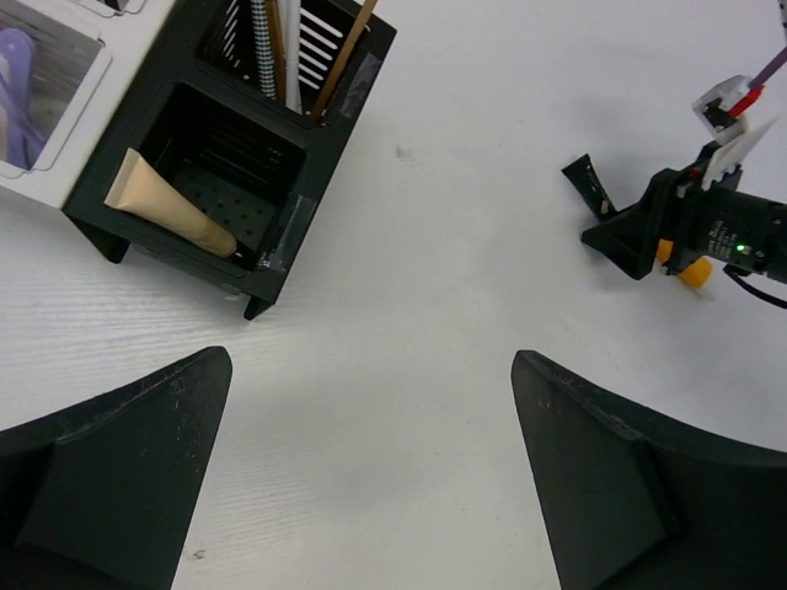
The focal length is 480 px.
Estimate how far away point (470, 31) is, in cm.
47.4
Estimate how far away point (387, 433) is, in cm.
39.6
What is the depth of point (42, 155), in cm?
21.8
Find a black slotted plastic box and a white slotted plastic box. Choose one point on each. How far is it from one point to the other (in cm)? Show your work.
Black slotted plastic box: at (247, 159), depth ≈ 30.2 cm
White slotted plastic box: at (94, 46), depth ≈ 23.6 cm
Offset across the image ≈ 6.9 cm
Depth offset = 30.2 - 23.6 = 6.6 cm
Total distance = sqrt(offset across the image^2 + depth offset^2) = sqrt(6.9^2 + 6.6^2) = 9.5 cm
